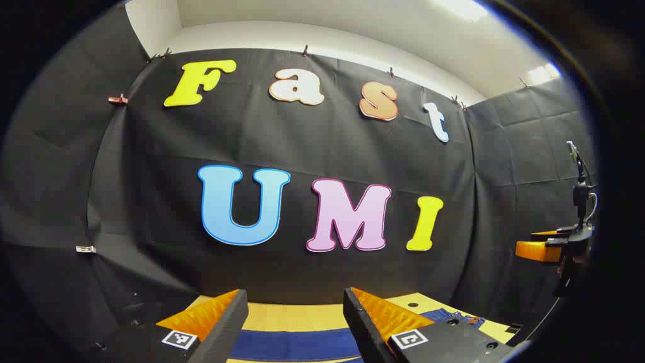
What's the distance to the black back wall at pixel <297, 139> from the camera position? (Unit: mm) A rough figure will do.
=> 814 mm.
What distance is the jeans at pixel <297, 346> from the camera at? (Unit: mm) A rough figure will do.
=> 404 mm.
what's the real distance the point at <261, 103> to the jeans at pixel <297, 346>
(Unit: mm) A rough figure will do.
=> 1057 mm.
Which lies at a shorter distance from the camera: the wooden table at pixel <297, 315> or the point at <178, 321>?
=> The point at <178, 321>.
